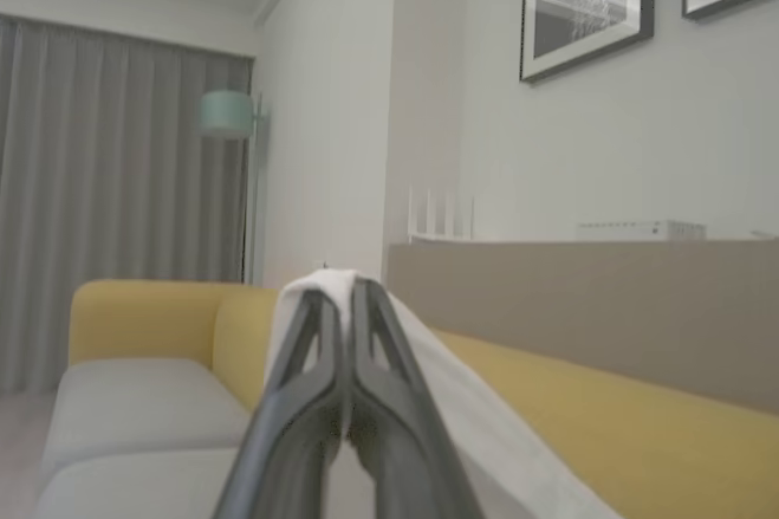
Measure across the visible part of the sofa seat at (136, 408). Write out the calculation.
Physical span ~ 55.9 cm
Edges: (50, 426), (226, 390)
Apparent span = sqrt((226 - 50)**2 + (426 - 390)**2) = 180 px
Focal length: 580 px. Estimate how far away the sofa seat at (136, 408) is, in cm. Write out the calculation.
Distance = focal length * physical span / apparent span = 580 * 55.9 / 180 = 180.1 cm
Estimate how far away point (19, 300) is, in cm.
314.6
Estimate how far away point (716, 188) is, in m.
1.098
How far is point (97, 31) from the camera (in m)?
3.335
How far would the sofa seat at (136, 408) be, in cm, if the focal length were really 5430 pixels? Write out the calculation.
Distance = focal length * physical span / apparent span = 5430 * 55.9 / 180 = 1686.3 cm
